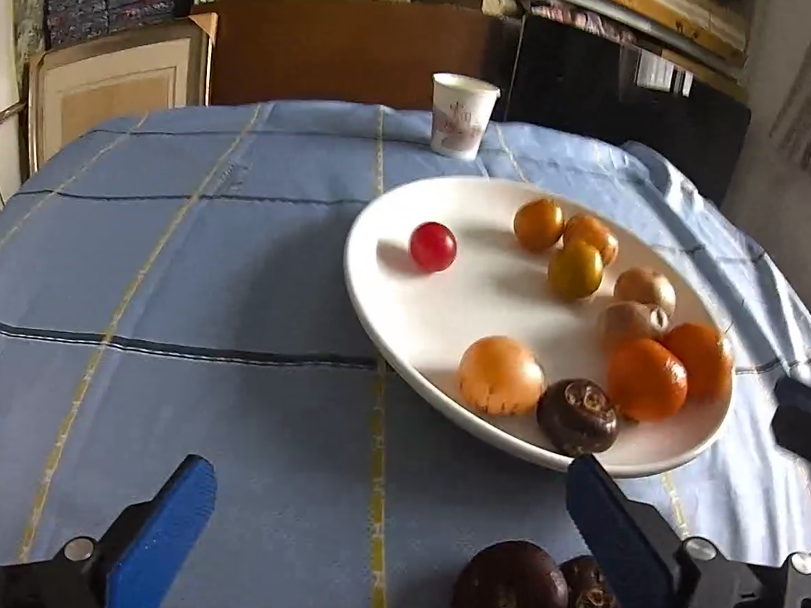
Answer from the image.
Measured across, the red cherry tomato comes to 3.0 centimeters.
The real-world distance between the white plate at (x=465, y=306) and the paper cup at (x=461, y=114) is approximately 26.0 centimeters.
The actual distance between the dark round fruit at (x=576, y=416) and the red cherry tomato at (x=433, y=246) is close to 13.2 centimeters.
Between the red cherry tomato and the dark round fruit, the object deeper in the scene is the red cherry tomato.
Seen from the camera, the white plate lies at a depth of 25.5 centimeters.
